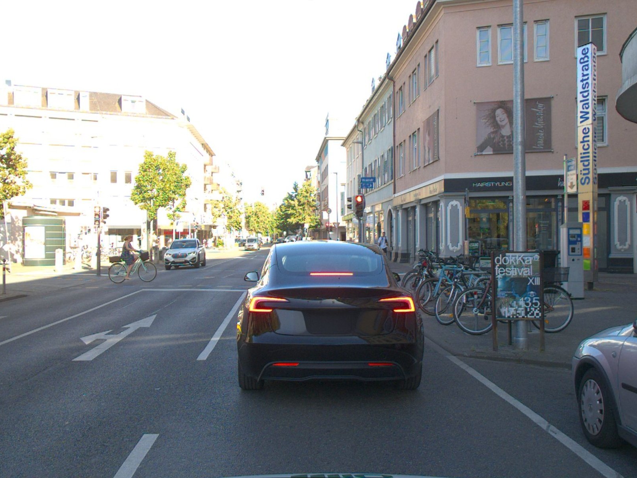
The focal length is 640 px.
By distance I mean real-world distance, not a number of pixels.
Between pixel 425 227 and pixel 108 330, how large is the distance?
2363 cm

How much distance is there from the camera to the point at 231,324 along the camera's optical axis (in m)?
11.2

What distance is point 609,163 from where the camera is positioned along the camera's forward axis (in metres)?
25.6

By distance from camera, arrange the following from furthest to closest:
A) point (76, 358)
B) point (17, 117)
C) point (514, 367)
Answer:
point (17, 117), point (76, 358), point (514, 367)

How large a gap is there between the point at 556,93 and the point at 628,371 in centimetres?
2386

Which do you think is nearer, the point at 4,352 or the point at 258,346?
the point at 258,346

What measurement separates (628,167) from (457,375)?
21312 millimetres

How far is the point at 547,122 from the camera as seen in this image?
26254mm

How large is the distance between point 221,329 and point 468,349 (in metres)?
4.17

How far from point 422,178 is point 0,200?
21680mm

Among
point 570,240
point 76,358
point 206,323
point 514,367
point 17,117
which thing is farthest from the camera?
point 17,117

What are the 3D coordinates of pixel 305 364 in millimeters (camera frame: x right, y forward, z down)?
(-118, 5690, 1055)

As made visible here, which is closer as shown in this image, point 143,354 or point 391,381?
point 391,381

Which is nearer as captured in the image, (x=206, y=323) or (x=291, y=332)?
(x=291, y=332)

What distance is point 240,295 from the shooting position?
55.0 feet

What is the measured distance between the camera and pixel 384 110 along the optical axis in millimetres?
43680

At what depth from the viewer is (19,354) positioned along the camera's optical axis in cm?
872

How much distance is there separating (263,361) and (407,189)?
99.3 feet

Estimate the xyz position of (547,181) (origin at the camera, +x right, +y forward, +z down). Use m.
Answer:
(9.26, 26.18, -2.22)

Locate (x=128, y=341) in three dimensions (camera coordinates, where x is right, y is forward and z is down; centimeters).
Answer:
(-278, 938, 142)

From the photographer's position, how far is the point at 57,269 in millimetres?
30178

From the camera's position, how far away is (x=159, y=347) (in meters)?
9.04

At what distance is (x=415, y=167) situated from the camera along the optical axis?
34470 millimetres
